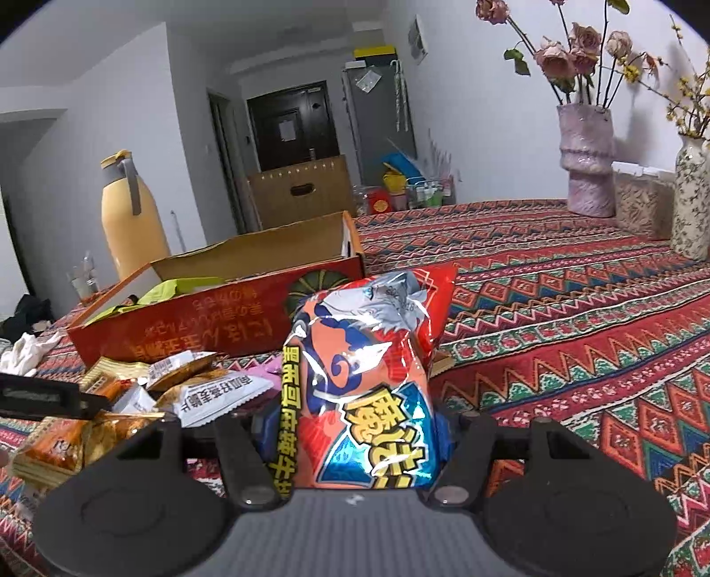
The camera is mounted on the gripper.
At what distance from the camera does the box at (200, 320) appear (feet)?
0.9 feet.
How much distance separates the camera from the spot at pixel (225, 50) (feet)?
9.6 feet.
Give me the range from the camera to the spot at pixel (362, 41). I need it in feet.
8.9 feet.
am i right that the spot at pixel (164, 266) is further from camera than the spot at pixel (521, 437)
Yes.
Next: the spot at pixel (234, 56) or the spot at pixel (396, 354), which is closer to the camera?
The spot at pixel (396, 354).
Determine the distance from the spot at pixel (164, 266) to the box at (200, 320). I need it in feet.
0.9 feet.
Report the depth value at the spot at pixel (413, 110). I need it in feet.
8.0 feet.
